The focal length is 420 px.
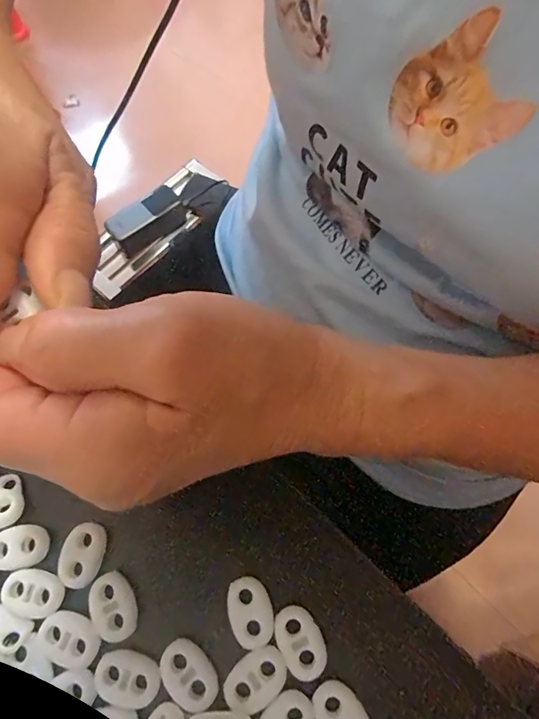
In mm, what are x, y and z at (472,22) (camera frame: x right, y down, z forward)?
(65, -108, 137)

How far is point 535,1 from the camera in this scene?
12.8 centimetres

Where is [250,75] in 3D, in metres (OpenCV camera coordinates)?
(-0.036, -0.530, 0.793)

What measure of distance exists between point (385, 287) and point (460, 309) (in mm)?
40

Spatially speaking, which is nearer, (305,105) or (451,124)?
(451,124)

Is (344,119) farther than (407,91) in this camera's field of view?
Yes

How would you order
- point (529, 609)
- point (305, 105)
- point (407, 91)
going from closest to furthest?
point (407, 91)
point (305, 105)
point (529, 609)

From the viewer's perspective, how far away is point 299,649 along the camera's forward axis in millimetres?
145

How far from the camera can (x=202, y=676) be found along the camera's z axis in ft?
0.472

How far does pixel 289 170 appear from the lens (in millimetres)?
271

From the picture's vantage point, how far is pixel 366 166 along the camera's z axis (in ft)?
0.610

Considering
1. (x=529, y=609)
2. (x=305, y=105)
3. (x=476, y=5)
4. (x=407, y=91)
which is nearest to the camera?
(x=476, y=5)

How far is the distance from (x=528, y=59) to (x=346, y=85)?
64 millimetres

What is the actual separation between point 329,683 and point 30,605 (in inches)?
4.32

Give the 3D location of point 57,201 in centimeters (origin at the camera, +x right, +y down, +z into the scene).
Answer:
(-6.8, -5.0, 13.5)

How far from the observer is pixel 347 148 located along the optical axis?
0.189 meters

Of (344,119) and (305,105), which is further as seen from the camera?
(305,105)

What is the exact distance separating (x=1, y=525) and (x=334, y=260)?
0.202 metres

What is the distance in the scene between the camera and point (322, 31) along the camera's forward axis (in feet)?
0.533

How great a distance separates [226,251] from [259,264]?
0.264 ft

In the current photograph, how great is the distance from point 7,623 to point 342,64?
0.244 metres

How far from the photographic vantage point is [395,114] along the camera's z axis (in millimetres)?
161

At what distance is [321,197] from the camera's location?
0.785 feet
